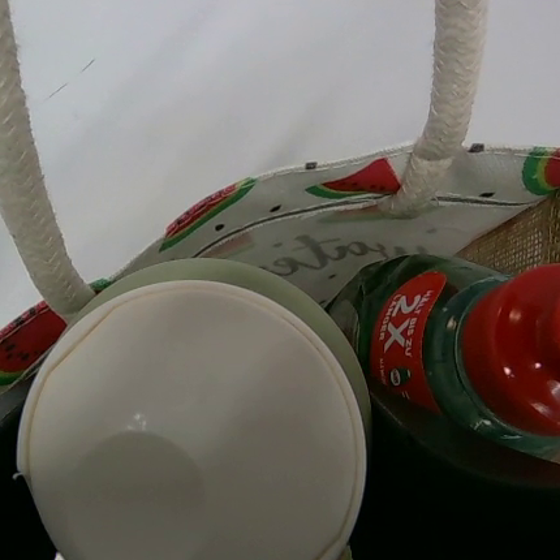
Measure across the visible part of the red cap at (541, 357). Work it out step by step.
Actual size ~ 3.0 cm
Edge pixels: (541, 267), (541, 434)
Size in the image = 434 - 267 = 167 px
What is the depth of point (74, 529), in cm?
8.4
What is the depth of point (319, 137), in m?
0.30
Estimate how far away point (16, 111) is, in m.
0.09
